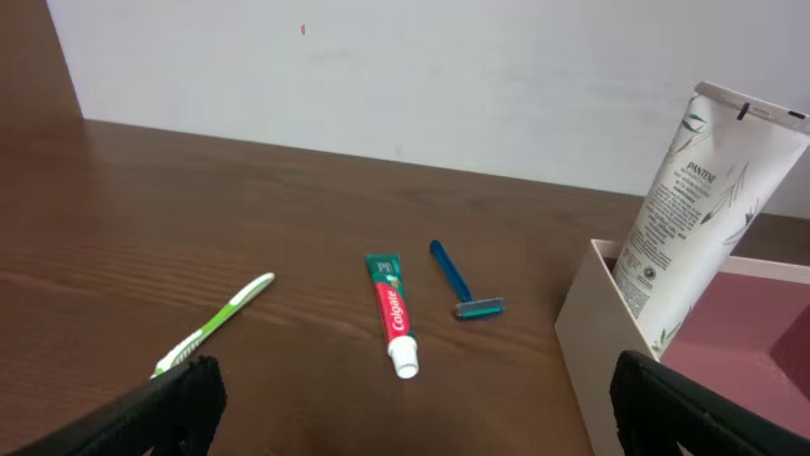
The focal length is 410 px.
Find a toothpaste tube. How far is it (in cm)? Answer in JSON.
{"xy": [384, 264], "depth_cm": 38.8}
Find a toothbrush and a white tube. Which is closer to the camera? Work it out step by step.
Toothbrush: at (257, 285), depth ≈ 34.9 cm
White tube: at (741, 141), depth ≈ 20.6 cm
Comparison: 20.6 < 34.9
Closer to the camera: white tube
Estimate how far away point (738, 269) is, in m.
0.305
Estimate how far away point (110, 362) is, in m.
0.281
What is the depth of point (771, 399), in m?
0.310
